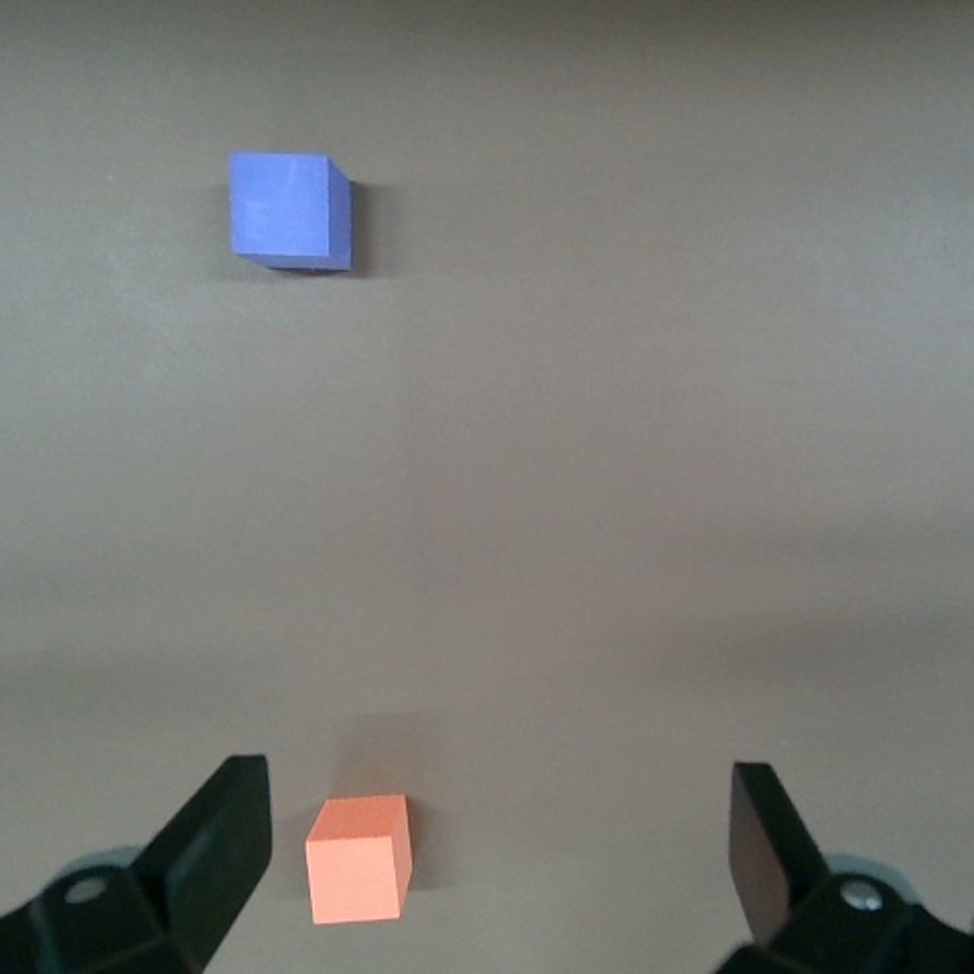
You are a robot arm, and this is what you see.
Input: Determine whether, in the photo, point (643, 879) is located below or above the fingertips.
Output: Below.
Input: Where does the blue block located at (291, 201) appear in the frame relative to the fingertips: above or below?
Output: Above.
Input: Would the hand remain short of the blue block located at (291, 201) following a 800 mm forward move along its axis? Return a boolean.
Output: False
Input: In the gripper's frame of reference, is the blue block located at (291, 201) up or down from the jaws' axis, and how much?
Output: Up: 19.9 cm.
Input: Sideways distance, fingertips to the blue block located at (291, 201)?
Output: Left: 15.0 cm.
